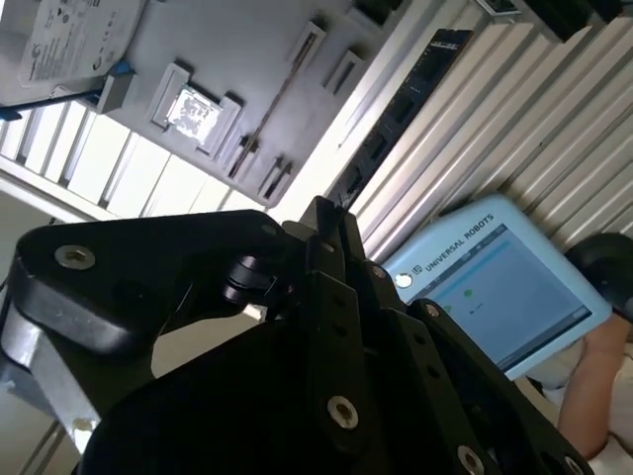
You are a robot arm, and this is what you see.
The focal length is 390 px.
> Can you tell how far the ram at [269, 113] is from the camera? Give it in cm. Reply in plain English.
The camera is separated from the ram at [269, 113] by 33.8 cm.
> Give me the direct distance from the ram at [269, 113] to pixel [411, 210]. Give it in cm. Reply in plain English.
The vector from the ram at [269, 113] to pixel [411, 210] has a length of 16.7 cm.
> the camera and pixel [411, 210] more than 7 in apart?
yep
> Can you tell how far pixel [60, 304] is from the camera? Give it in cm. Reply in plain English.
The estimated depth of pixel [60, 304] from the camera is 6.5 cm.
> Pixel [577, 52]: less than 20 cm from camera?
nope
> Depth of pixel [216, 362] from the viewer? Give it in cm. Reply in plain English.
The distance between the lens and pixel [216, 362] is 7.3 cm.
